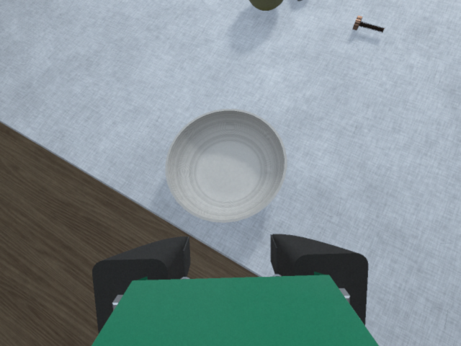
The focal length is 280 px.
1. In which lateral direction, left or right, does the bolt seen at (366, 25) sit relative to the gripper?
right
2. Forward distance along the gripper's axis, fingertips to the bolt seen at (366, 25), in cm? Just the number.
29
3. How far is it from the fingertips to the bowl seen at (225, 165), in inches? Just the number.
8
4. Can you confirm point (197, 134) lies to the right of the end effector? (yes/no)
no
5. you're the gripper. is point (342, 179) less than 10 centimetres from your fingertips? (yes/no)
no
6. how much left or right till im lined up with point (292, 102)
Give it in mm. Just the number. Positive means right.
+92
